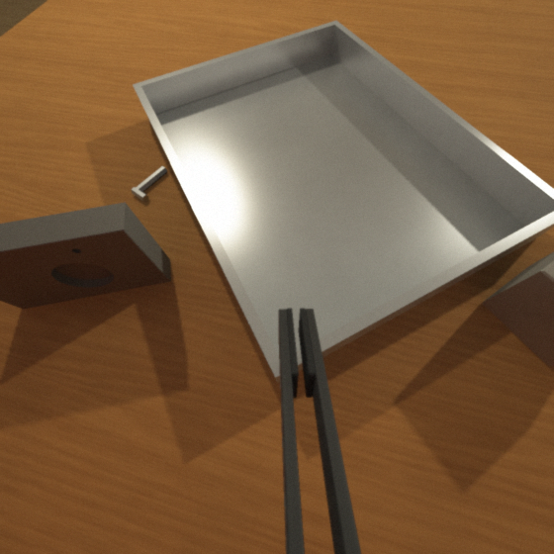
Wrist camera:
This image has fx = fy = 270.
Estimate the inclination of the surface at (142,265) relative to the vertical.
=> 0°
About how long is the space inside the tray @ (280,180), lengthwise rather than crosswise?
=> 32 centimeters
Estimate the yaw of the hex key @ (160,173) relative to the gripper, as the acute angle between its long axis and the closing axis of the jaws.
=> 52°
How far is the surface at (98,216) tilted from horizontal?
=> 0°
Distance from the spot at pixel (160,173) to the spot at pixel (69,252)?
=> 14 centimeters
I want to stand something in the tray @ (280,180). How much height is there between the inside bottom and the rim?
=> 3 centimeters
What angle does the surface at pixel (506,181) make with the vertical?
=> 0°
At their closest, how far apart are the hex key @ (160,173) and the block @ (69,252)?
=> 7 centimeters
